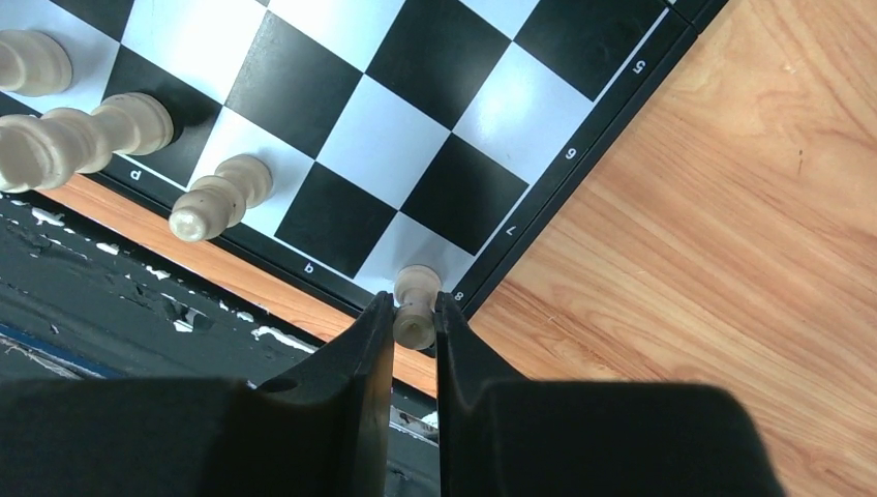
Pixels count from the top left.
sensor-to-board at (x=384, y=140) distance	14.0 centimeters.
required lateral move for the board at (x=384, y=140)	Left.
